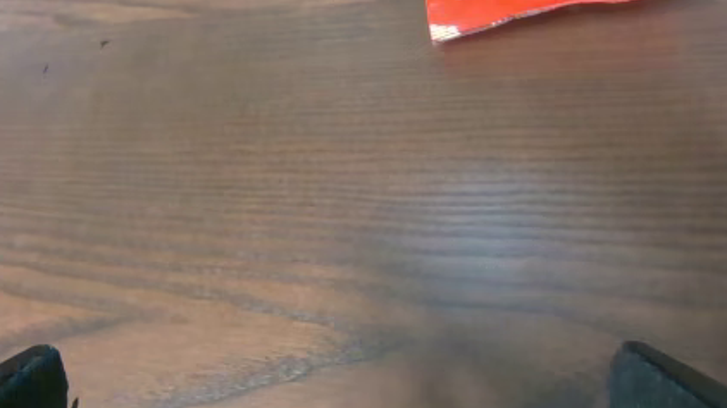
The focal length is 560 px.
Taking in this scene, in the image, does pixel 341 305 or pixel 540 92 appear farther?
pixel 540 92

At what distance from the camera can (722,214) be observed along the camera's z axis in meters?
0.20

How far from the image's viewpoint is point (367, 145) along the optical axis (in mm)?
244

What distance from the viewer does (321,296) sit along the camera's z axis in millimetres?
213

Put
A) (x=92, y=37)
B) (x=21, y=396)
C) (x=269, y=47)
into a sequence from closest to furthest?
1. (x=21, y=396)
2. (x=269, y=47)
3. (x=92, y=37)

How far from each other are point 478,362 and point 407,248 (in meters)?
0.05

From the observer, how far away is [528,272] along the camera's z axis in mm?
204

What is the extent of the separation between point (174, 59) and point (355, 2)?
0.10 metres

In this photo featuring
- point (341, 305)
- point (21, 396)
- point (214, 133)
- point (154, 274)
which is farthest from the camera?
point (214, 133)

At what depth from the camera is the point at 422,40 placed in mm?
271

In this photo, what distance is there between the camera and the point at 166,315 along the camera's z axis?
219 mm

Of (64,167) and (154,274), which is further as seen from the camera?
(64,167)

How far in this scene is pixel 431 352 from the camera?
19.6cm

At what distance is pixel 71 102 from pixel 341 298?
0.20m

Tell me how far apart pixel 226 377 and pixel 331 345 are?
0.132ft

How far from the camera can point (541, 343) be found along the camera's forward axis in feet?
0.63

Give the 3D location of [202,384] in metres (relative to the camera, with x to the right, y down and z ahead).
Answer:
(-0.059, 0.066, 0.203)

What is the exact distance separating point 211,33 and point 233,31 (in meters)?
0.01

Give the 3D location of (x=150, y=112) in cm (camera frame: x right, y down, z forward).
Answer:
(-10.9, -4.7, 27.9)

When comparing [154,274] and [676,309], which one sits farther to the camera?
[154,274]

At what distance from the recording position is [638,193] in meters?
0.21

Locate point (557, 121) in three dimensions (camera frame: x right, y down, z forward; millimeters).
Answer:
(80, -34, 235)

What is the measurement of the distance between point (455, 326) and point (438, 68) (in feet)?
0.40
